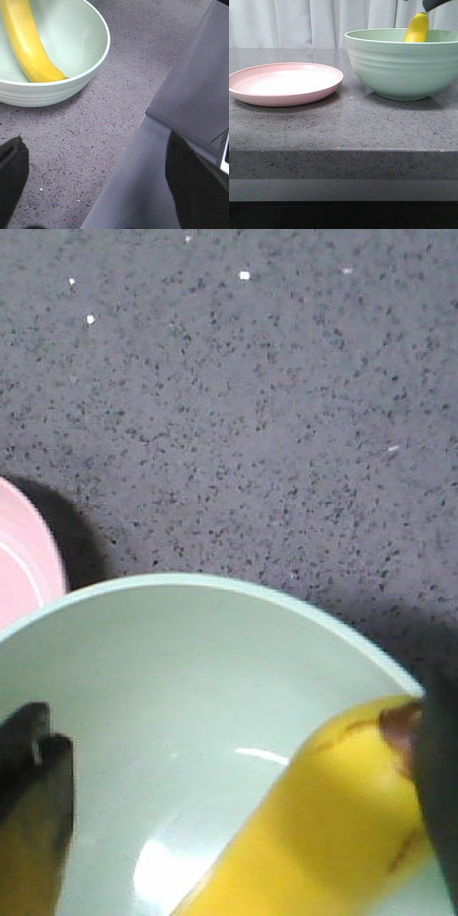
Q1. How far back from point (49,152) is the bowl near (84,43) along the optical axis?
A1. 5.3 centimeters, approximately.

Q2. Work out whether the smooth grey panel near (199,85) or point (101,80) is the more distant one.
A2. The smooth grey panel near (199,85), it's more distant.

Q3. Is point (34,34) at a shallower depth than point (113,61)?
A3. Yes.

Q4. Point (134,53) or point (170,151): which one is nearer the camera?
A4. Point (170,151) is the nearer one.

